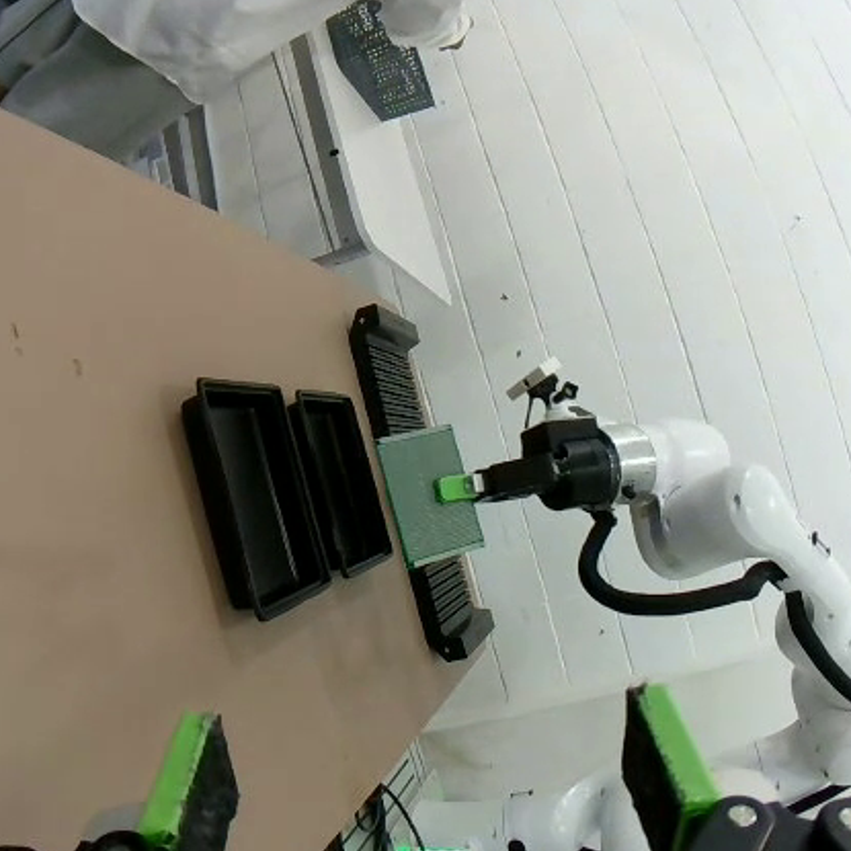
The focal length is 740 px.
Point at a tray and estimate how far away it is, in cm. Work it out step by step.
Location: (234, 484)
Edge pixels: (225, 382), (285, 610)
Size in pixels = √((285 - 225)² + (610 - 382)²) = 236 px
Real size ≈ 19.0 cm
Depth = focal length × real size / size in pixels = 740 × 19.0 / 236 = 59.6 cm
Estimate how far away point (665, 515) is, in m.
0.743
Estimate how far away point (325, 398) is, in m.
0.760
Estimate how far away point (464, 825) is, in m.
1.014
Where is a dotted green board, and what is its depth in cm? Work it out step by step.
Location: (435, 530)
Edge pixels: (413, 432), (446, 557)
Size in pixels = √((446 - 413)² + (557 - 432)²) = 129 px
Real size ≈ 11.6 cm
Depth = focal length × real size / size in pixels = 740 × 11.6 / 129 = 66.5 cm
